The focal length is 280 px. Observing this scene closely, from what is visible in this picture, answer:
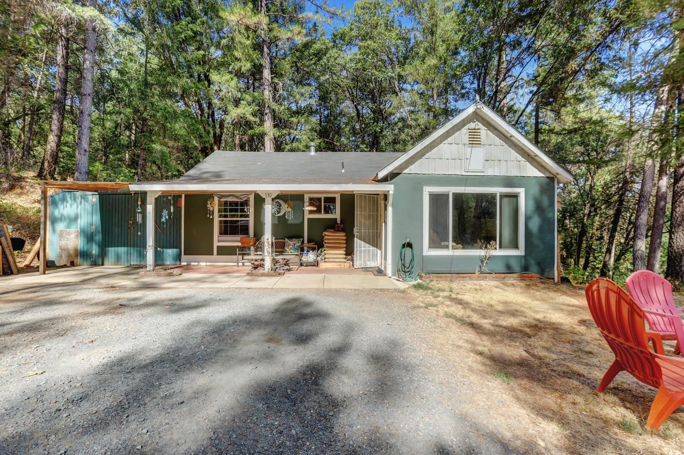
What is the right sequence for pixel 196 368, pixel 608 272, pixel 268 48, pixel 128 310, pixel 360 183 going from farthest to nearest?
1. pixel 268 48
2. pixel 608 272
3. pixel 360 183
4. pixel 128 310
5. pixel 196 368

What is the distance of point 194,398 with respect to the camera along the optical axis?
247 cm

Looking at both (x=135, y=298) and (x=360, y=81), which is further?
(x=360, y=81)

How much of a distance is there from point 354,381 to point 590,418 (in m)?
1.98

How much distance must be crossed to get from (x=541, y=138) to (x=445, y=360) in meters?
15.5

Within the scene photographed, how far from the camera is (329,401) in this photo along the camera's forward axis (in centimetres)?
246

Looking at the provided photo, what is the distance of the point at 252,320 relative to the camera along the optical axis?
172 inches

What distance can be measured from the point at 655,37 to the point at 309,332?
22.7 ft

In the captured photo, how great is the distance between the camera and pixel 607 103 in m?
8.04

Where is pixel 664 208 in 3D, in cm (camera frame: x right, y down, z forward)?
(828, -49, 728)

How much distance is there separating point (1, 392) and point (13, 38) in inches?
274

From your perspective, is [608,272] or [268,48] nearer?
[608,272]

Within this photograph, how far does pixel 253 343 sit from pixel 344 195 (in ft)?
21.4

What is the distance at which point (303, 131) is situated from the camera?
1702 cm

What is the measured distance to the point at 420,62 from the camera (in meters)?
16.9

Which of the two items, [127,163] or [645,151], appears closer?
[645,151]

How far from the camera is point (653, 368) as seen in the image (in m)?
2.09

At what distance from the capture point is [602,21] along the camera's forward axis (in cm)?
963

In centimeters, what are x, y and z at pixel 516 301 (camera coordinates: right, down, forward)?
(353, 149, 575)

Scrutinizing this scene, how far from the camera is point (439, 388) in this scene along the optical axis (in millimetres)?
2699

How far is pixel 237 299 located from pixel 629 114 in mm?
9911

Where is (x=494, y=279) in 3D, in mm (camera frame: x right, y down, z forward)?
(3862, 1306, 7160)

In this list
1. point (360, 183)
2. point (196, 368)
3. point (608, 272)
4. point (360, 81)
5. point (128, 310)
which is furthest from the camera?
point (360, 81)
